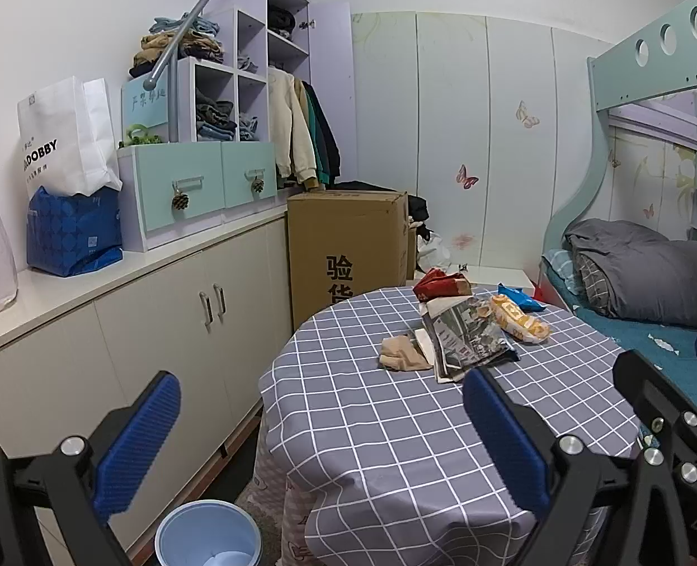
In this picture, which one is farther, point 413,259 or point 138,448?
point 413,259

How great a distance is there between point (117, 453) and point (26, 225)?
1066 mm

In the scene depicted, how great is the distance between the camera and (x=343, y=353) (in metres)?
0.50

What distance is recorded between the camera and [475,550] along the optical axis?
247 mm

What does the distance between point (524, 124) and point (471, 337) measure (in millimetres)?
1650

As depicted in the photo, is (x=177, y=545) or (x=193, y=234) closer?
(x=177, y=545)

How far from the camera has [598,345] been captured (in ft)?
1.56

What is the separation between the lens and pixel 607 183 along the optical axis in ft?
4.86

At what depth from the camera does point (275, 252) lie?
1.32 metres

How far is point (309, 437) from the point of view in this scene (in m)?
0.34

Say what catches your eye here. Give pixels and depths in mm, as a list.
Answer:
- cardboard box (345, 248): 1314 mm
- long white cabinet (55, 349): 465 mm
- light blue bin (208, 550): 652 mm

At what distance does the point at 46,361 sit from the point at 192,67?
934 mm

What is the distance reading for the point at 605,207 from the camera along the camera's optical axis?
1526 mm

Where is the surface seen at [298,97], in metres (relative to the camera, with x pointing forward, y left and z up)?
(1.399, 0.216, 0.851)

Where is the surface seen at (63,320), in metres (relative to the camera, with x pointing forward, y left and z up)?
(0.486, 0.541, -0.077)

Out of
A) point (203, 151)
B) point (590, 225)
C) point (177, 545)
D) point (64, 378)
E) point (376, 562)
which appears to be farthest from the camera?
point (590, 225)

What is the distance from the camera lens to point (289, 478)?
0.35m

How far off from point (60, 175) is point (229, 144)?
2.042 feet
